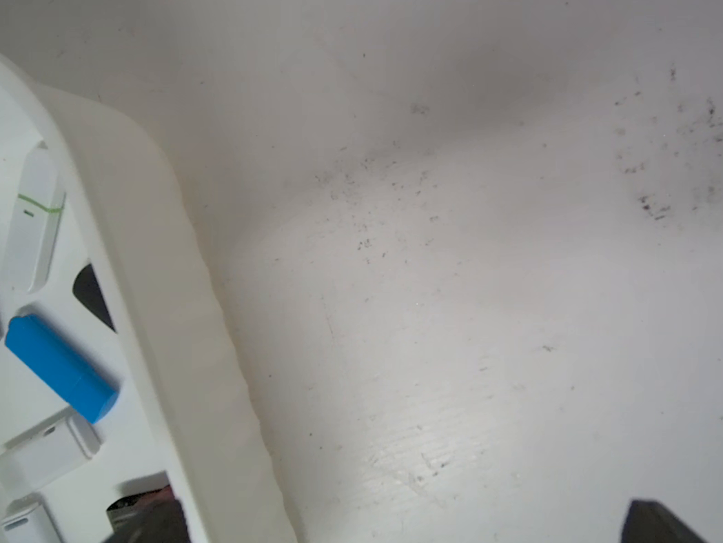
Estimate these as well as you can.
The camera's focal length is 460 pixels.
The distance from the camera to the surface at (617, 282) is 0.16 m.
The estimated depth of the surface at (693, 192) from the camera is 0.15 m.
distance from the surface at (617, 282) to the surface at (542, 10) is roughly 0.09 m
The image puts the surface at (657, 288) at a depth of 0.16 m.
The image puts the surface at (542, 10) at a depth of 0.15 m.
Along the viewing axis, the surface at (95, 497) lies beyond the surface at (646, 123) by 0.07 m.
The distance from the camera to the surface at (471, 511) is 0.19 m.
